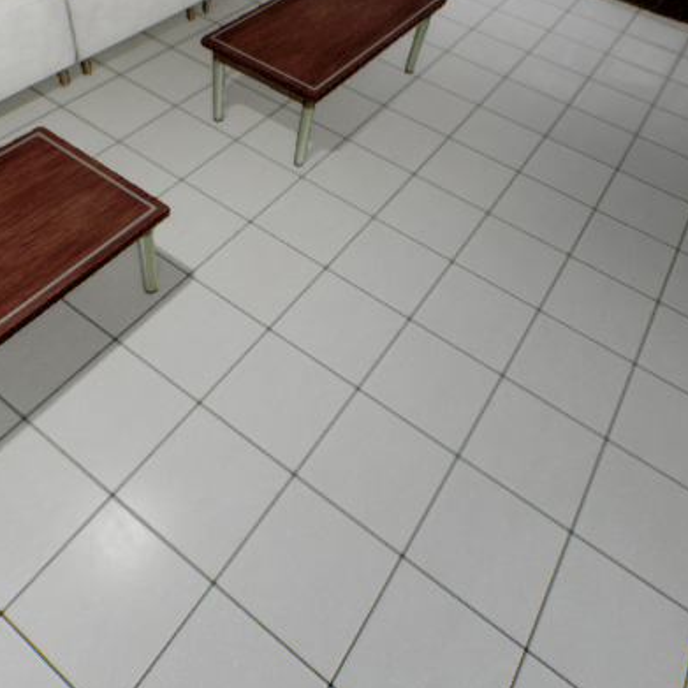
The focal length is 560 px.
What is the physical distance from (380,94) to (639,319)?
219cm

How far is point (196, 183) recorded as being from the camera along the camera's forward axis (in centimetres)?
308

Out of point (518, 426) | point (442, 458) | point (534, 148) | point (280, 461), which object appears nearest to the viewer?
point (280, 461)

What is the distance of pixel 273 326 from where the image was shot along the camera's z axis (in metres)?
2.67

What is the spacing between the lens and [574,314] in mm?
3100

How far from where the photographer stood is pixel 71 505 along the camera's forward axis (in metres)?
2.05

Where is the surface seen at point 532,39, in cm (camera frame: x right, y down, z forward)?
(154, -255, 473)

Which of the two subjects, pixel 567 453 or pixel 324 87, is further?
pixel 324 87

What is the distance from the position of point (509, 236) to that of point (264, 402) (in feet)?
5.86

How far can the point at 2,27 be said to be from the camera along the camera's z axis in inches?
106

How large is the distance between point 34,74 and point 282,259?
1901 mm

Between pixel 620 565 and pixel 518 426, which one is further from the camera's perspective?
pixel 518 426

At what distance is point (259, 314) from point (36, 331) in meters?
1.02

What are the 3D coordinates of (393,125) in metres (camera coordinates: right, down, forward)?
(0.31, -1.47, 3.73)

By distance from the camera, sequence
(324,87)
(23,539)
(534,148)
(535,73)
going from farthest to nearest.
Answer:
(535,73) > (534,148) > (324,87) > (23,539)

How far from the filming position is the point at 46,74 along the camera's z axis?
311 cm

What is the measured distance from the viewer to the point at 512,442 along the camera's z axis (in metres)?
2.60

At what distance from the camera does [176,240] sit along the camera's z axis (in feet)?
9.29

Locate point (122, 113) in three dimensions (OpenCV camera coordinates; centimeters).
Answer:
(-140, -146, 329)

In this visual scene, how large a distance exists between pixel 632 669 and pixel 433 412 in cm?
110

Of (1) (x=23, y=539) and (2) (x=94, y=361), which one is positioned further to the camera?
(2) (x=94, y=361)

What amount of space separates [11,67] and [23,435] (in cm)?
214

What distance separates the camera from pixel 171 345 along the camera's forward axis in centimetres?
250
